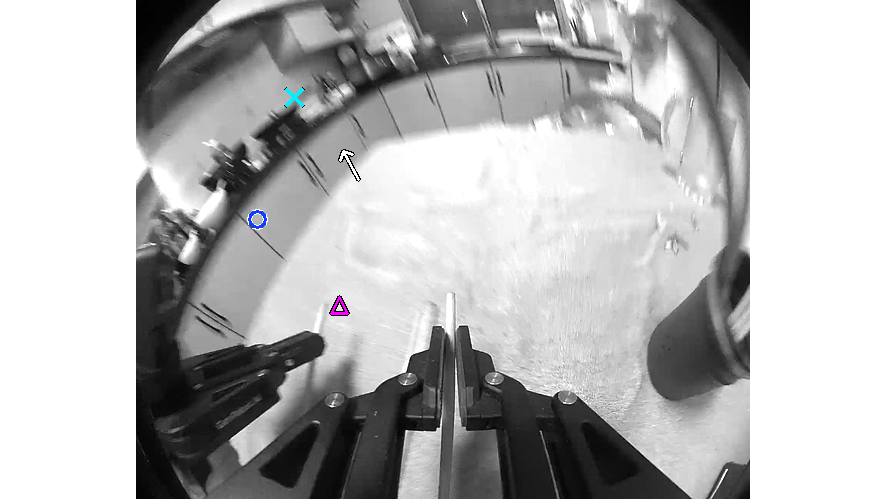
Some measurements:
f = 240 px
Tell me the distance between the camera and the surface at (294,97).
1.039 m

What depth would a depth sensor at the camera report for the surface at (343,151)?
1.045 m

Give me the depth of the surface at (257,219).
0.703 m

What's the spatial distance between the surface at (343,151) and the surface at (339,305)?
1.135 m

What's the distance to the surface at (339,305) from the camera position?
0.237 m

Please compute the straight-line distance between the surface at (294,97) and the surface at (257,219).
1.092 m

